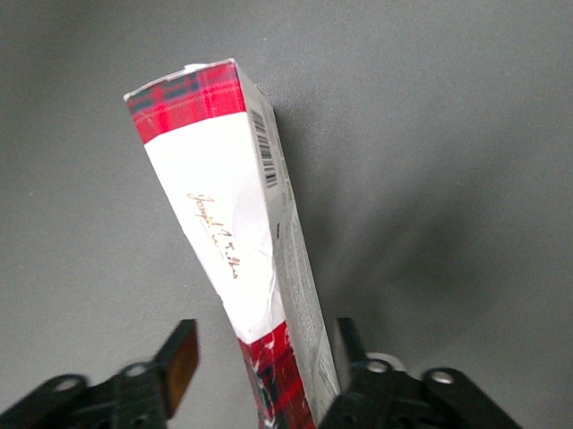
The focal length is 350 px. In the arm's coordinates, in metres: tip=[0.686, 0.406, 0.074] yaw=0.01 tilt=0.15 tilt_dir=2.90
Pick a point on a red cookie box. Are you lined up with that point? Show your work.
Red cookie box: pixel (235, 242)
Spot straight below the gripper: (263, 330)
Gap right in the picture ≈ -0.001 m
Gap up in the picture ≈ 0.049 m
Picture right, in the arm's axes = (cos(yaw), sin(yaw)) = (cos(0.01), sin(0.01)) = (1.000, 0.010)
Picture up, in the arm's axes = (-sin(yaw), cos(yaw)) = (-0.010, 1.000)
Move = gap right × picture right + gap up × picture up = -0.001 × (1.000, 0.010) + 0.049 × (-0.010, 1.000) = (-0.001, 0.049) m
Target = tip + move = (0.686, 0.406) + (-0.001, 0.049) = (0.685, 0.455) m
Length of the move = √((-0.001)² + 0.049²) = 0.049 m
Lined up (within 0.02 m)? 0.049 ≥ 0.02, so no
